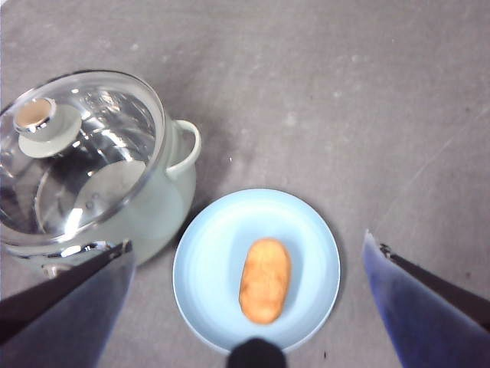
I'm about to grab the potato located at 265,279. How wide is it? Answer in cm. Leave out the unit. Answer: 5.1
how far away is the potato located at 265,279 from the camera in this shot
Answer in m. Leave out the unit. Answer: 0.368
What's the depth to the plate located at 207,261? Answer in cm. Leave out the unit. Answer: 44.1
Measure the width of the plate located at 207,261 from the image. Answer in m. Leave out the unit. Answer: 0.201
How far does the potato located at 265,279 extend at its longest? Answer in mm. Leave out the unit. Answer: 91
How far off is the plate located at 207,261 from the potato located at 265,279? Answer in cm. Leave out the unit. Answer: 10.2
